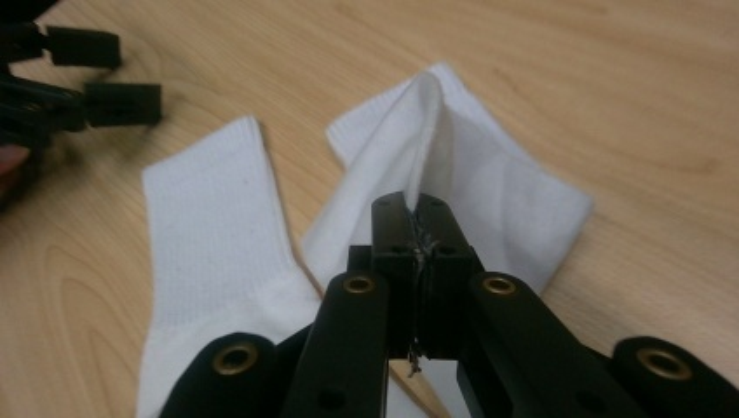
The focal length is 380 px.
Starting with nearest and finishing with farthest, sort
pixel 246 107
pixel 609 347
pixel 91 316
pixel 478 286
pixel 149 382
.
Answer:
1. pixel 478 286
2. pixel 609 347
3. pixel 149 382
4. pixel 91 316
5. pixel 246 107

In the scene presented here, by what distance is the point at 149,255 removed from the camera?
193 millimetres

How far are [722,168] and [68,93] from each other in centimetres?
29.4

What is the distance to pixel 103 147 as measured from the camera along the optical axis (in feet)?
0.790

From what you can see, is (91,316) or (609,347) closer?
(609,347)

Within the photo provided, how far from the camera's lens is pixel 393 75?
0.675 ft

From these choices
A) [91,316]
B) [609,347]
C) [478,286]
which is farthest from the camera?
[91,316]

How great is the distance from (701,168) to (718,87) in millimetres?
41

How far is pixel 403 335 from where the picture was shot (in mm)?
81

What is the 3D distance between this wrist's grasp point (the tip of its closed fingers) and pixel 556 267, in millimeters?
65

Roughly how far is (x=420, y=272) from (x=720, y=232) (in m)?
0.126

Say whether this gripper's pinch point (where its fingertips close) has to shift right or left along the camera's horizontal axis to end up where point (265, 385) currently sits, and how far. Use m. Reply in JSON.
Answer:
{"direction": "left", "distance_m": 0.023}

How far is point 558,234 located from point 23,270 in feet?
0.897

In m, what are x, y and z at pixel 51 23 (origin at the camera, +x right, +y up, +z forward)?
(-0.281, 0.164, 0.333)

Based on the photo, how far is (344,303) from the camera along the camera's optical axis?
0.220 ft

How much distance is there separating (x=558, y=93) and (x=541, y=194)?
60 mm

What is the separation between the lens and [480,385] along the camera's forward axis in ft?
0.223

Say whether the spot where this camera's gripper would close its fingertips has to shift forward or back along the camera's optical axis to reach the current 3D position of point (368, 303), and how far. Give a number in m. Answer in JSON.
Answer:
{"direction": "back", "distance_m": 0.045}

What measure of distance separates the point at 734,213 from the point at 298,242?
0.169 metres

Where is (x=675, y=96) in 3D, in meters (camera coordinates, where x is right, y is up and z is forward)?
(0.131, 0.048, 0.160)

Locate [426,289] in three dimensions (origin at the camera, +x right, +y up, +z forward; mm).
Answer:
(12, -17, 78)

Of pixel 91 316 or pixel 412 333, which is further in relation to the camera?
pixel 91 316

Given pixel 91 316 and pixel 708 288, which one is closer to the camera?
pixel 708 288

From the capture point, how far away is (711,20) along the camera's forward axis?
0.566ft

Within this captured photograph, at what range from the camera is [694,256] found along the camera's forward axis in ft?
0.435

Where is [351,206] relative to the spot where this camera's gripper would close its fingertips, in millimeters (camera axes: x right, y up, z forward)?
(-16, 7, 48)

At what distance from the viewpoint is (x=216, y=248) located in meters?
0.181
